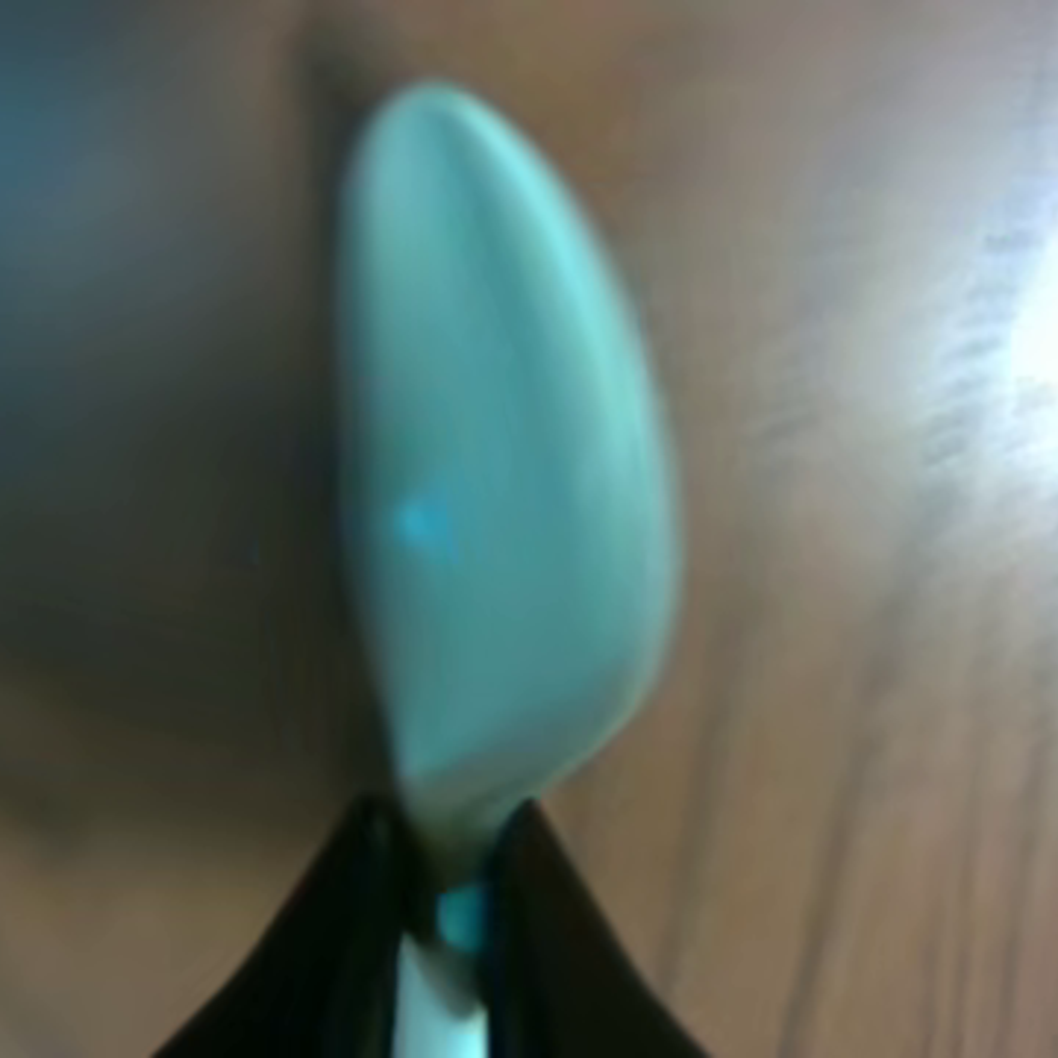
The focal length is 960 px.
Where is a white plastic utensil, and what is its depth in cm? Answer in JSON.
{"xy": [509, 451], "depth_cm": 8.4}
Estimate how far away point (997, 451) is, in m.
0.078
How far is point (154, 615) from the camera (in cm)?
9.9
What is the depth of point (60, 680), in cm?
10.5
